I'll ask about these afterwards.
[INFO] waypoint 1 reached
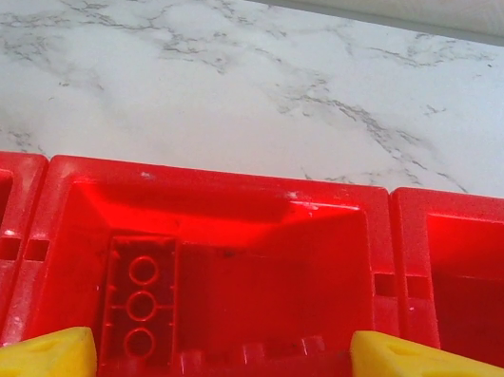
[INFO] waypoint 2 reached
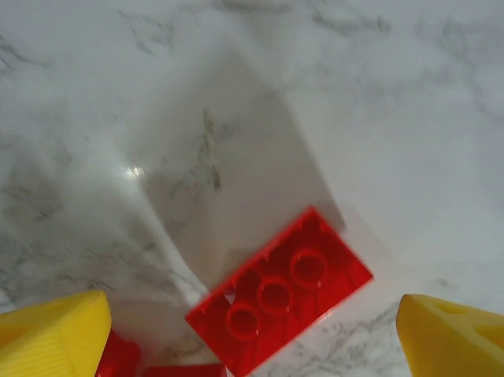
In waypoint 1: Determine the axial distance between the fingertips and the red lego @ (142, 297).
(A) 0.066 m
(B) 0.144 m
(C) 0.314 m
A
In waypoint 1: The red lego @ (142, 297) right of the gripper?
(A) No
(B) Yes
A
